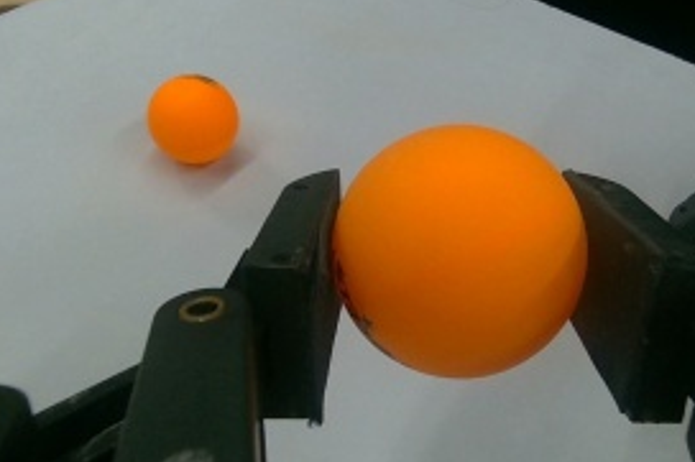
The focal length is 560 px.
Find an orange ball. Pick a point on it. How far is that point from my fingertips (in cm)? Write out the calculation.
Where the fingertips would meet: pixel (442, 219), depth ≈ 11.2 cm
Orange ball: pixel (192, 116), depth ≈ 24.1 cm
Forward = object depth - fingertip depth = 24.1 - 11.2 = 12.9 cm
Right of the fingertips ≈ -9.7 cm
Down from the fingertips ≈ -4.3 cm
Straight-line distance = √(forward² + right² + down²) = √(12.9² + (-9.7)² + (-4.3)²) = 16.7 cm
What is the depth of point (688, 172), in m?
0.317
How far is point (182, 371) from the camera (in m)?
0.060
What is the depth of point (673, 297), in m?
0.073
